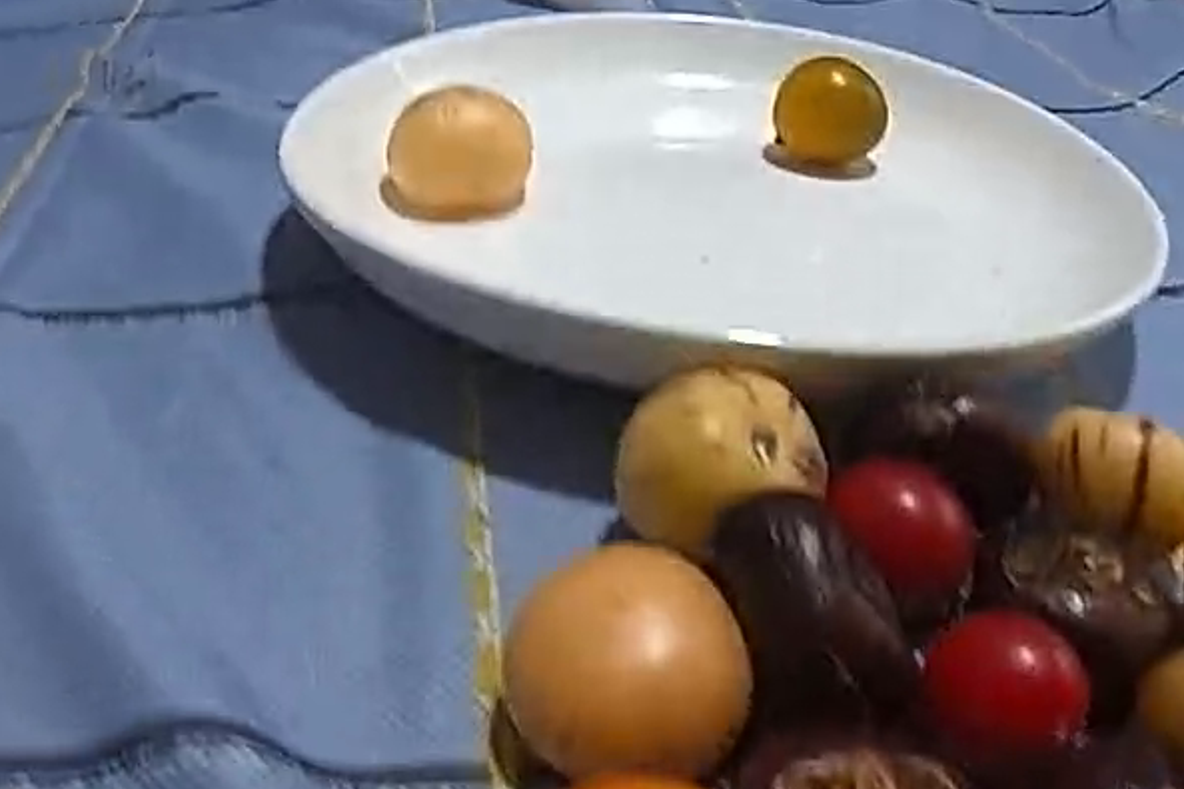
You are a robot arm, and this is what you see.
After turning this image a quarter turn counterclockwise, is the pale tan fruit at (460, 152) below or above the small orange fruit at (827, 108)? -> below
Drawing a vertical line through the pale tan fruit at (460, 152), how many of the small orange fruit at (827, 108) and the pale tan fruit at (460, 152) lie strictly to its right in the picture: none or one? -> one
